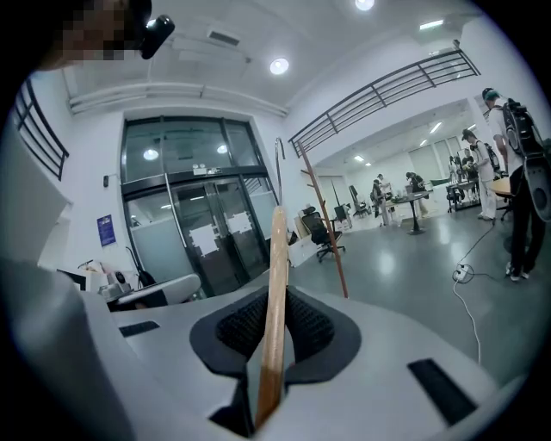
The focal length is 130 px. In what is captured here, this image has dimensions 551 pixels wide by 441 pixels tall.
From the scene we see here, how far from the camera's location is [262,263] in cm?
327.3

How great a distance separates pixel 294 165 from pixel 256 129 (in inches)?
69.27

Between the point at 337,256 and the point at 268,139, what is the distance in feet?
13.779

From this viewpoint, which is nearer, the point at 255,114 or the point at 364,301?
the point at 364,301

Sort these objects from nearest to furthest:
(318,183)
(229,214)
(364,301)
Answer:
(364,301) → (229,214) → (318,183)

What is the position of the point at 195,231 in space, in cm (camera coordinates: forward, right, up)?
(242.7, -170.7, -19.0)

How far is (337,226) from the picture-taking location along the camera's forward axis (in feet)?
18.000

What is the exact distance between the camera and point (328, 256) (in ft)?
9.734

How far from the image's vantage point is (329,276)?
2.104 meters

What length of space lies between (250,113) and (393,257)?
5.531 meters

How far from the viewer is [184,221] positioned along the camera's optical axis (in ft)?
7.588

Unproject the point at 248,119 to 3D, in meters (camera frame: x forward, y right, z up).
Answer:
(3.728, -1.028, 3.537)

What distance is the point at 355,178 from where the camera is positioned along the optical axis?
6.523 m

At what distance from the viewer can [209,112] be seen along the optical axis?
281.0 cm

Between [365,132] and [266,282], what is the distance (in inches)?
179.18

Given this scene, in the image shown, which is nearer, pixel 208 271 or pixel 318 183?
pixel 208 271

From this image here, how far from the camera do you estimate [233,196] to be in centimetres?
309.2
